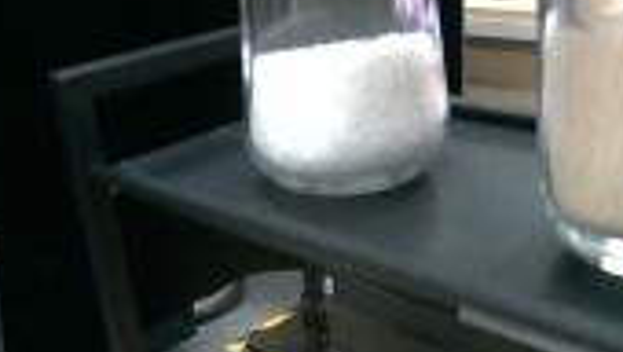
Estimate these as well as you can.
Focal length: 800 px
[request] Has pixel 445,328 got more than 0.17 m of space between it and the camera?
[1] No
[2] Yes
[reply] [2] Yes
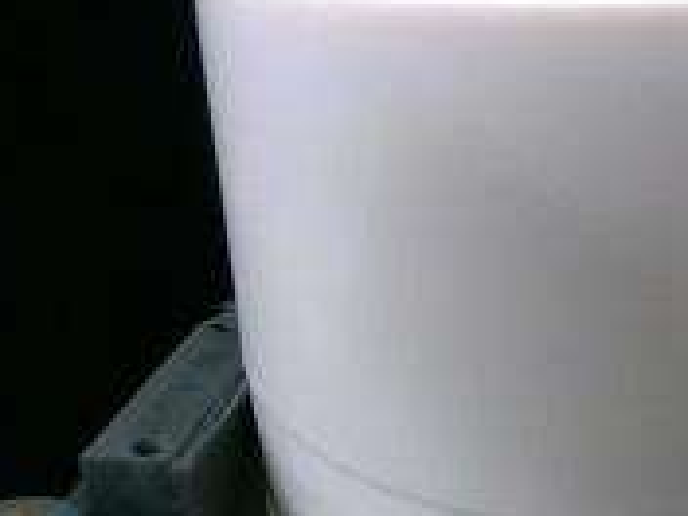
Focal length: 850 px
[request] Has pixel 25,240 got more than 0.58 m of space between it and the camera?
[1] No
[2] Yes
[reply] [2] Yes
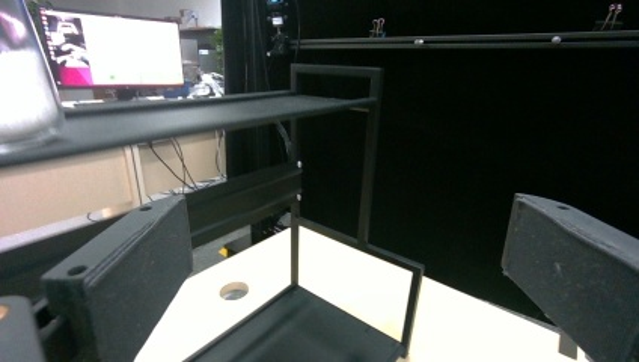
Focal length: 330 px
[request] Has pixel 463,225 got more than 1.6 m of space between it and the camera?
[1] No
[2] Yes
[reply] [1] No
